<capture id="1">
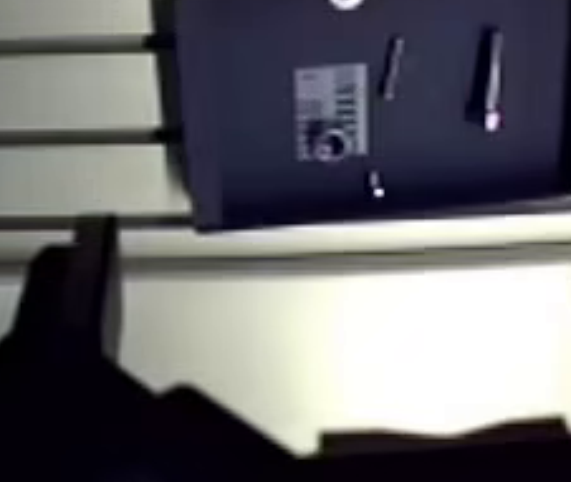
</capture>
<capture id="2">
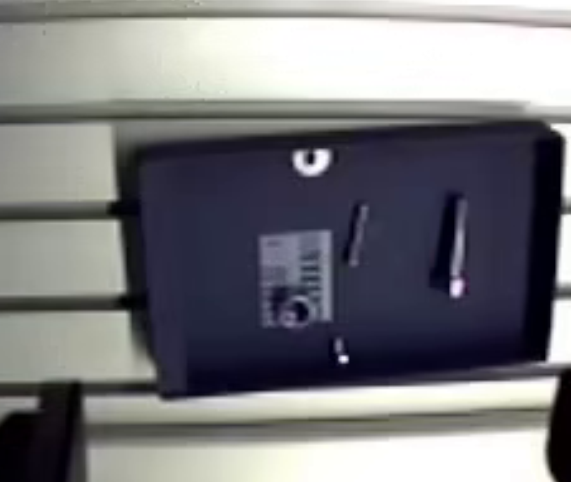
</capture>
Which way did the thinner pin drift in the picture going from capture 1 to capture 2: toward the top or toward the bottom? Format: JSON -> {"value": "toward the bottom"}
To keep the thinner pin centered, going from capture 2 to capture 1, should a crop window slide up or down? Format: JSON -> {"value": "up"}
